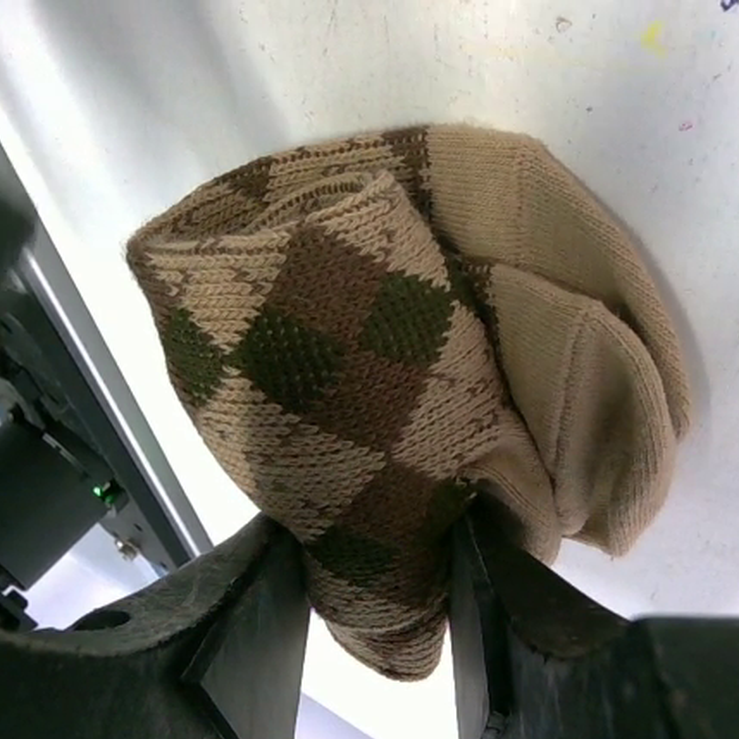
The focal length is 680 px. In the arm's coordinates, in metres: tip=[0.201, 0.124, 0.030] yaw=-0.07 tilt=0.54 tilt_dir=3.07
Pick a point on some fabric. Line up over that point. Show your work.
Fabric: pixel (410, 322)
Going straight down, the gripper lands at: (434, 423)
Gap right in the image: about 0.012 m, after correcting for the viewing angle (in raw pixels, the point is left of the landing spot)
Gap up in the image: about 0.061 m
Image right, in the arm's axes = (cos(yaw), sin(yaw)) = (cos(-0.07), sin(-0.07)) = (0.998, -0.070)
Image up, in the arm's axes = (-sin(yaw), cos(yaw)) = (0.070, 0.998)
Move = gap right * image right + gap up * image up = 0.012 * (0.998, -0.070) + 0.061 * (0.070, 0.998) = (0.016, 0.060) m
Target = tip + move = (0.201, 0.124) + (0.016, 0.060) = (0.217, 0.184) m
Length of the move = sqrt(0.016^2 + 0.060^2) = 0.062 m
Already lined up (within 0.02 m)? 0.062 >= 0.02, so no
